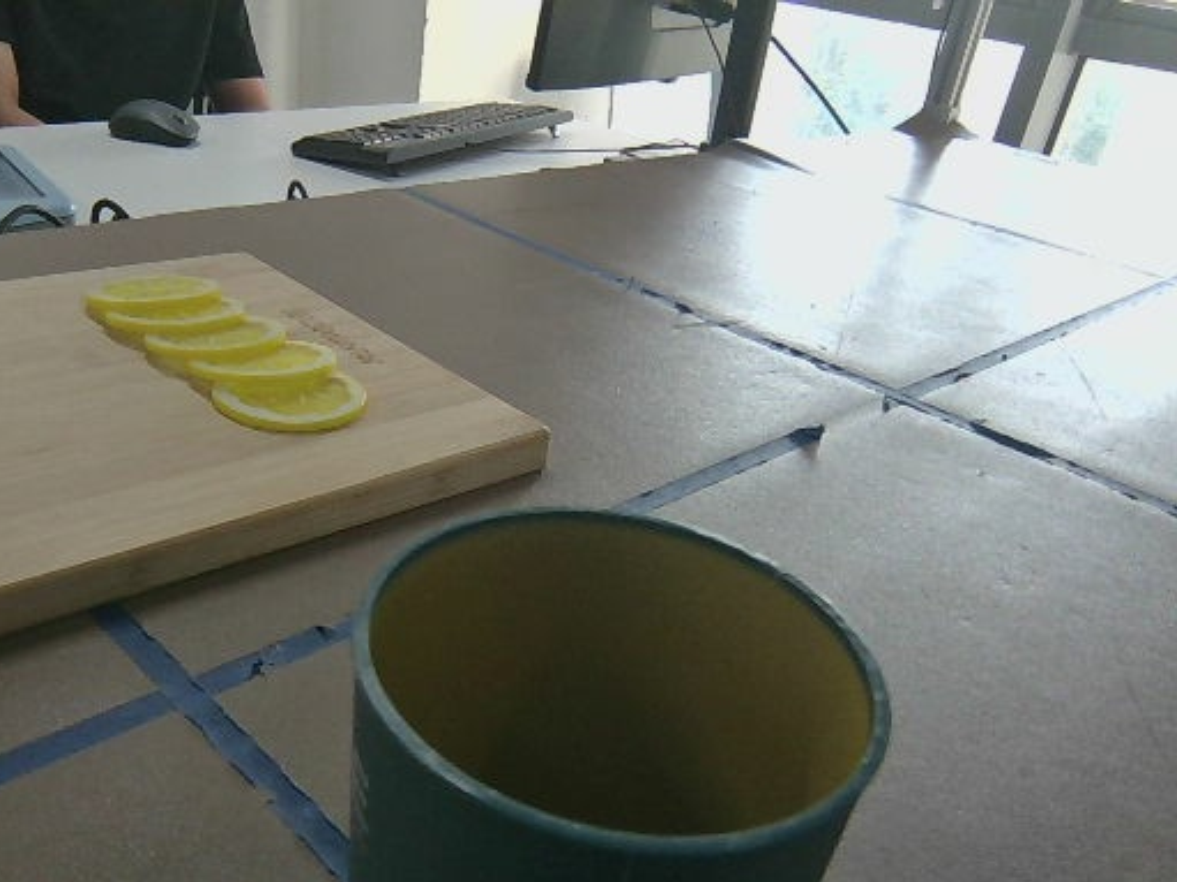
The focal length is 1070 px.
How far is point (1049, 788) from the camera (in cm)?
29.1
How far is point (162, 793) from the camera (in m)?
0.259
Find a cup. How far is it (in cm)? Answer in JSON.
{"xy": [623, 726], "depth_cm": 21.2}
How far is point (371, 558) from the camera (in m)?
0.355
